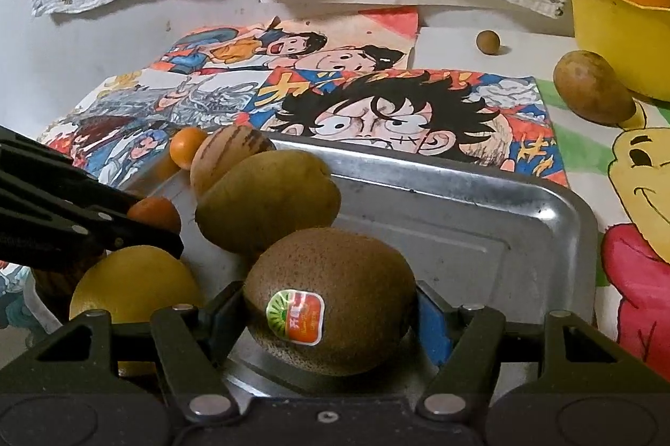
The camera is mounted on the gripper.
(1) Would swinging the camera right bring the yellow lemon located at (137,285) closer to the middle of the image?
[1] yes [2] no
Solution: [2]
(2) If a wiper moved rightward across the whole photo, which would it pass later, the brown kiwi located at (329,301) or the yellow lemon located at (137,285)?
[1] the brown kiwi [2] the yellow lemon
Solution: [1]
